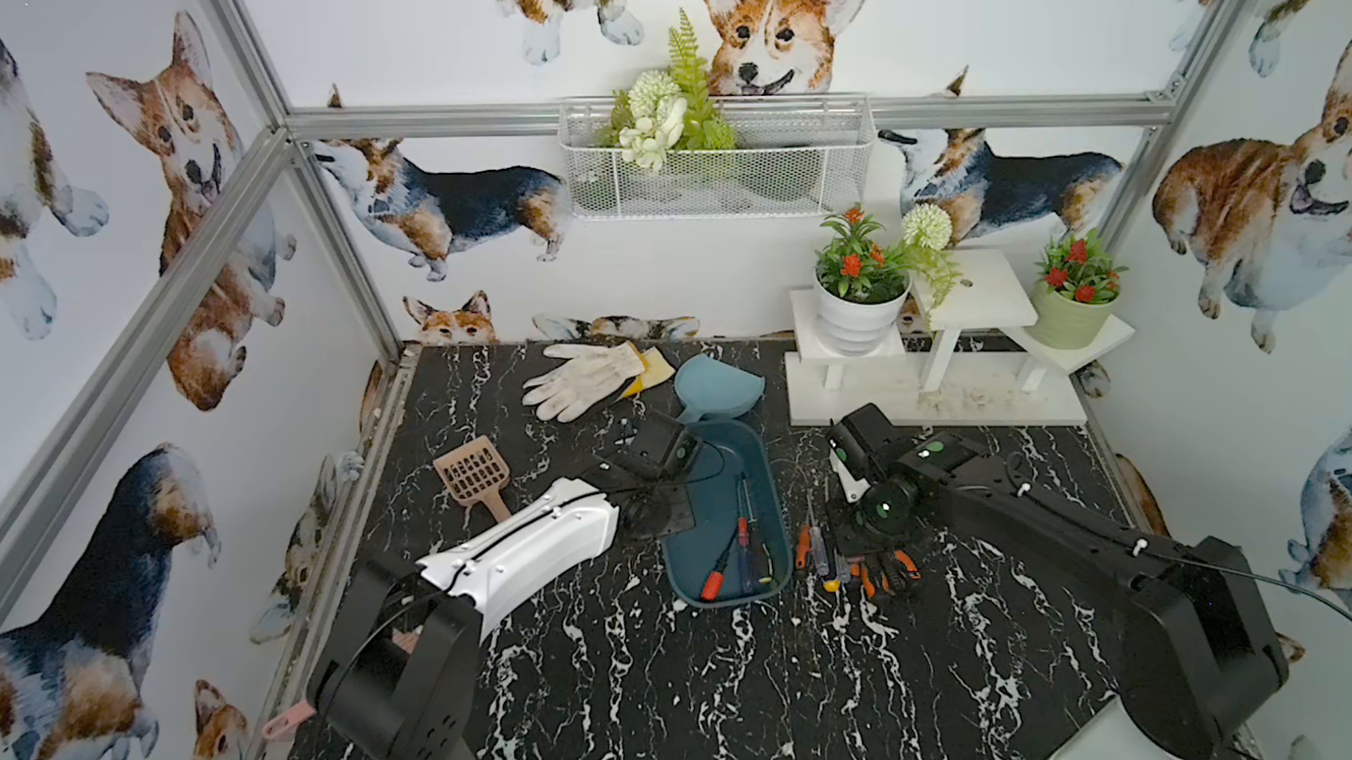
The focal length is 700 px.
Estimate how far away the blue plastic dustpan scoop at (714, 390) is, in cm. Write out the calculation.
Physical size ≈ 14.5 cm
Endpoints: (674, 375), (753, 406)
Apparent size = √((753 − 674)² + (406 − 375)²) = 85 px
Distance = focal length × physical size ÷ apparent size = 700 × 14.5 ÷ 85 = 119.4 cm
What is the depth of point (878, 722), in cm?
83.7
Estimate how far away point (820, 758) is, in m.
0.811
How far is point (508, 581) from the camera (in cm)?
51.0
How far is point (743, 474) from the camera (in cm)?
100.2
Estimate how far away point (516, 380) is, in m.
1.187
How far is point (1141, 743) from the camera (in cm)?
53.0
